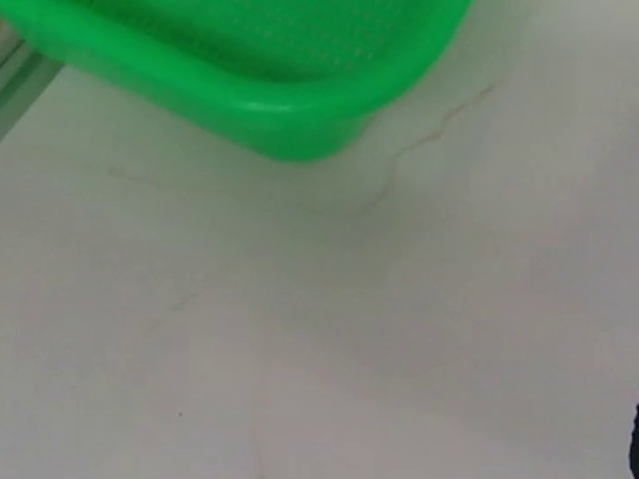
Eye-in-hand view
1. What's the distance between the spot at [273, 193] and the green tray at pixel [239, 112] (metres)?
0.092 m.
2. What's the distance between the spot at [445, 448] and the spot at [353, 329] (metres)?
0.057 m.
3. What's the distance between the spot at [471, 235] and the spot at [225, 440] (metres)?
0.136 m.
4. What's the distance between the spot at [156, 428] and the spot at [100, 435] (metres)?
0.023 m.
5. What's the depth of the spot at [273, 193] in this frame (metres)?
0.323 m.
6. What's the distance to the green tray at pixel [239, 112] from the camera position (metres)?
0.233 m.
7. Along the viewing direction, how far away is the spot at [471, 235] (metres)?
0.313 m.
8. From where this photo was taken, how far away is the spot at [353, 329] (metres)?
0.297 m.
